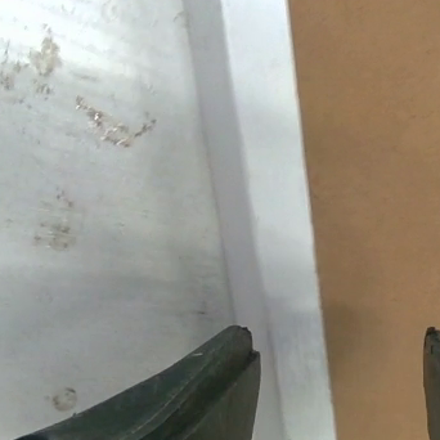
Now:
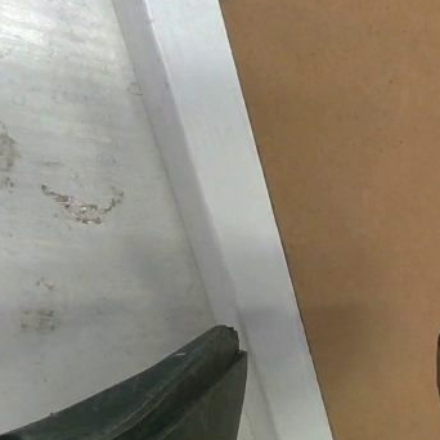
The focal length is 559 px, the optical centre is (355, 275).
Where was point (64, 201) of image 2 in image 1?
[97, 117]
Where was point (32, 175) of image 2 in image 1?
[70, 85]
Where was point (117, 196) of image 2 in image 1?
[149, 122]
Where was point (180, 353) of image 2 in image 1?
on the gripper
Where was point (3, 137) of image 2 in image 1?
[47, 41]
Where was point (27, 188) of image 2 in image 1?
[62, 97]
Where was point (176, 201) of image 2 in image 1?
[207, 138]
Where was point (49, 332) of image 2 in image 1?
[62, 250]
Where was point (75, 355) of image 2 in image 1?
[84, 279]
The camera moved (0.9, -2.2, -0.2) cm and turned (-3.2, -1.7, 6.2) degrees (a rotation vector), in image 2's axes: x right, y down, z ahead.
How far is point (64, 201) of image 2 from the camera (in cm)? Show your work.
Match in image 1: (97, 117)
Lens distortion: small
With the camera's turn undone = (97, 117) rotated by (3.2, 1.7, -6.2) degrees = (96, 113)
Parallax in y = 113 - 201 = -88 px
Pixels from centre = 113 - 275 = -162 px
Depth = (focal length * move down - pixels from centre * move ahead) / parallax = (559 * (-2.2) - (-162) * (-0.2)) / (-88) = (-1229.8 - 32.4) / (-88) = -1262.2 / (-88) = 14.3 cm
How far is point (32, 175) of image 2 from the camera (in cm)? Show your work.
Match in image 1: (70, 85)
Lens distortion: small
With the camera's turn undone = (70, 85) rotated by (3.2, 1.7, -6.2) degrees = (65, 84)
Parallax in y = 84 - 175 = -91 px
Pixels from centre = 84 - 275 = -191 px
Depth = (focal length * move down - pixels from centre * move ahead) / parallax = (559 * (-2.2) - (-191) * (-0.2)) / (-91) = (-1229.8 - 38.2) / (-91) = -1268 / (-91) = 13.9 cm
